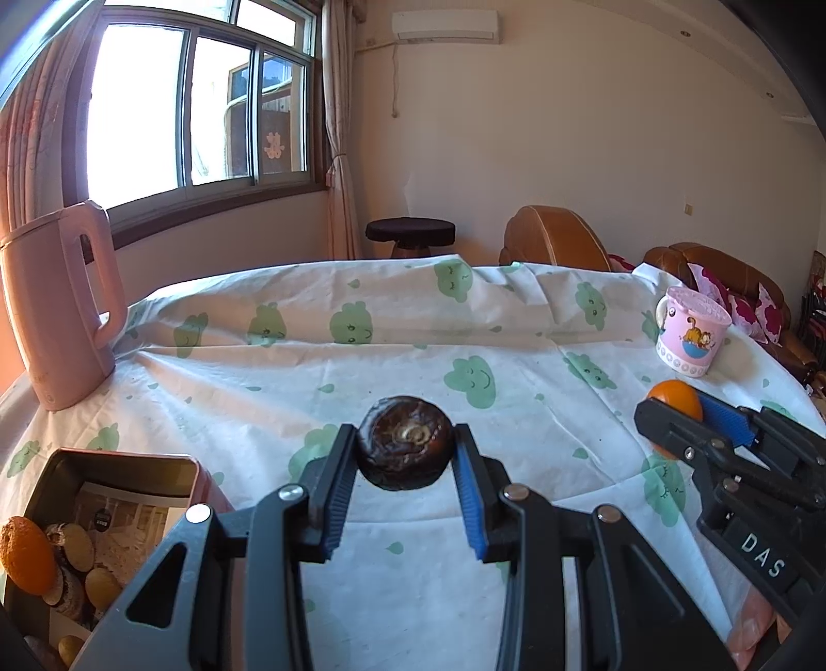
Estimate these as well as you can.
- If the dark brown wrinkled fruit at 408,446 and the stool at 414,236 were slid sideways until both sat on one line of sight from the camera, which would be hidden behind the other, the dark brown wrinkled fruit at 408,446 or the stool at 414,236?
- the stool
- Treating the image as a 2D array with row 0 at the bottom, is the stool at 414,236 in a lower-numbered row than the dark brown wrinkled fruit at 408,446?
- no
